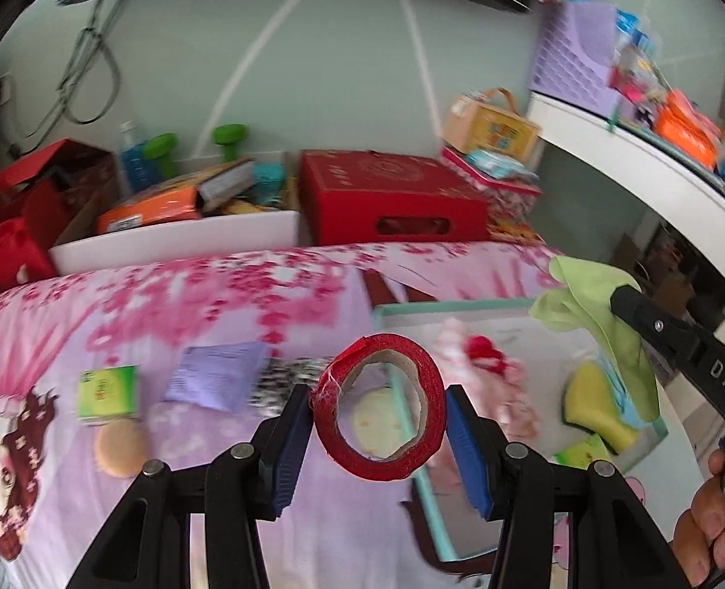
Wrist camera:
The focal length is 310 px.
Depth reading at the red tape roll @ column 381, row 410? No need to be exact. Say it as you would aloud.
Two hundred forty-five millimetres
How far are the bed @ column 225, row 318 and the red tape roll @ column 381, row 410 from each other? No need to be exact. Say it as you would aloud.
One hundred seventy-eight millimetres
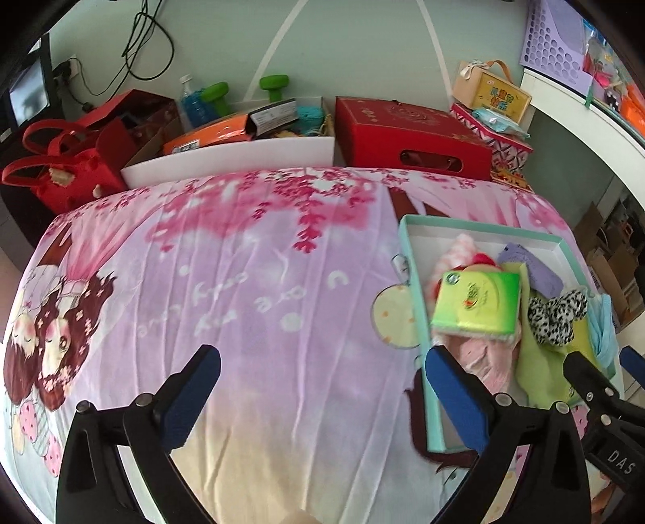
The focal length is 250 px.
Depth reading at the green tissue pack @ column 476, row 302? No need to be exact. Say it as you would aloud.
One hundred forty-five millimetres
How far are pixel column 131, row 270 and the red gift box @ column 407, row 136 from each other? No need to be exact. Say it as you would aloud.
Four hundred ninety-one millimetres
